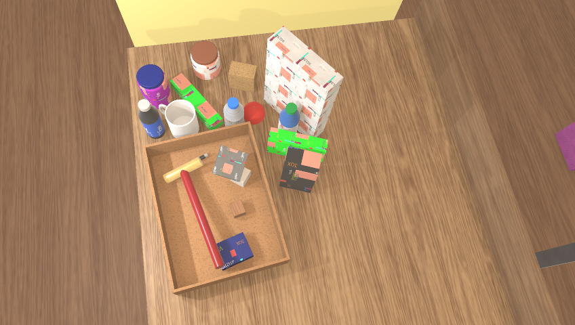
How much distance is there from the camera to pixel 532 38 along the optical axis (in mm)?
2506

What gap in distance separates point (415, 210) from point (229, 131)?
0.579m

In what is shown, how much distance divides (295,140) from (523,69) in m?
1.777

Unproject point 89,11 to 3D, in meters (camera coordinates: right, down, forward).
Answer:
(-1.024, -0.781, 2.340)

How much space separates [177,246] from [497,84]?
1937 mm

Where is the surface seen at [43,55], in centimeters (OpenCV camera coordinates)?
(-120.5, -53.1, 223.3)

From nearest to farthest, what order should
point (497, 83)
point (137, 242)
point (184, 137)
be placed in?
point (184, 137) < point (137, 242) < point (497, 83)

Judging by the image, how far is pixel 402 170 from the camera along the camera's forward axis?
1.340 meters

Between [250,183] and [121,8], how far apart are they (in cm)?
70.7

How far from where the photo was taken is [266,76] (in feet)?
4.098

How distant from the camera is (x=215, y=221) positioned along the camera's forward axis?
124.1cm

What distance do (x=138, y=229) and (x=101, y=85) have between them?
748mm

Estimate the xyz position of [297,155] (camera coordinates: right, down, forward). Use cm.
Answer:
(2.5, -1.8, 115.3)

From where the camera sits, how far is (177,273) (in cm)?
118.6

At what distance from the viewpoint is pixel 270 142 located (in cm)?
125.6

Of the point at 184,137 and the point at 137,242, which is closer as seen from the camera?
the point at 184,137

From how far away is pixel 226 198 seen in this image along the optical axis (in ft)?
4.153

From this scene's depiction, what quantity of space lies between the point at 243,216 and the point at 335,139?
0.360 m

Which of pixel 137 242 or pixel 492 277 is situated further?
pixel 137 242

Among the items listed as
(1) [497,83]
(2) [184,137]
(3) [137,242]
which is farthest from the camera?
(1) [497,83]

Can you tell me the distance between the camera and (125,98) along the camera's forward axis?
218.8 centimetres

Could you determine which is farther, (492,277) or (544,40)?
(544,40)

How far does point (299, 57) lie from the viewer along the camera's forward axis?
1.079 m
